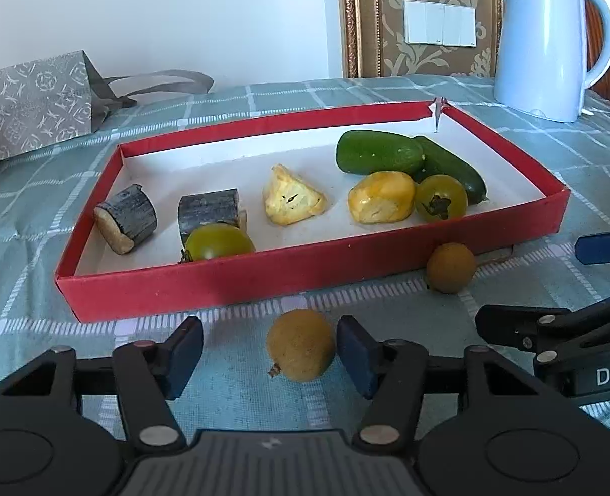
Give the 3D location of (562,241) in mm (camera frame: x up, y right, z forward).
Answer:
(3, 185, 223)

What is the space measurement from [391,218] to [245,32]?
614 millimetres

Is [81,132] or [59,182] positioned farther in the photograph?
[81,132]

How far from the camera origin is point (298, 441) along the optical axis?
0.200 feet

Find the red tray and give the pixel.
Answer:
(324,262)

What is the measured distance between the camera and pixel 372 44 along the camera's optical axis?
63.2 cm

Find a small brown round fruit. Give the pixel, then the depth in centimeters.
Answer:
(300, 345), 13.9 centimeters

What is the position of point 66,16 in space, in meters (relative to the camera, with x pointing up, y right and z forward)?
(0.470, -0.472, 0.540)

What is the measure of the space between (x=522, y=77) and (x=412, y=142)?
0.360 m

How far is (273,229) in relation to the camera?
0.238 m

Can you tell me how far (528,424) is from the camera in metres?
0.059

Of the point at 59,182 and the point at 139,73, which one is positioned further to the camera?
the point at 139,73

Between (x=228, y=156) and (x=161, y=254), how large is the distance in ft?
0.451

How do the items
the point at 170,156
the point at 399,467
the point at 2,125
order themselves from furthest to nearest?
the point at 2,125 → the point at 170,156 → the point at 399,467

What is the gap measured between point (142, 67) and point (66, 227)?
1.799ft

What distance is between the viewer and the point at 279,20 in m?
0.660

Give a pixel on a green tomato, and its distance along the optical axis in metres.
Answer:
(219, 242), 0.181 metres

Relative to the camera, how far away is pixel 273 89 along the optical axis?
54.3 cm

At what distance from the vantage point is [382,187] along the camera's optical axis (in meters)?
0.231

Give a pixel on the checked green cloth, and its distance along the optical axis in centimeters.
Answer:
(23, 333), 16.7 centimeters

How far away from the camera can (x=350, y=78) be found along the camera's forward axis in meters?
0.598
